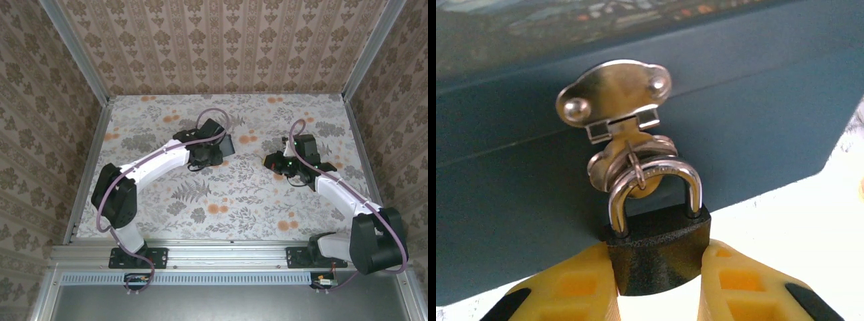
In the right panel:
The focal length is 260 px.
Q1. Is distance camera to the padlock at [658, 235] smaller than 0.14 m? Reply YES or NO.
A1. YES.

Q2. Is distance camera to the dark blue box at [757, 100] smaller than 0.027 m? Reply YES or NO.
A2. NO.

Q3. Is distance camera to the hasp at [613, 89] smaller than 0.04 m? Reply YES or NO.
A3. NO.

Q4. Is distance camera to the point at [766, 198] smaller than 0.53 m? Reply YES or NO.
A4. YES.

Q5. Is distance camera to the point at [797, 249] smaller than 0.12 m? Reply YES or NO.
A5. NO.

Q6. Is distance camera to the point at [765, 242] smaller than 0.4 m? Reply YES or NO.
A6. YES.

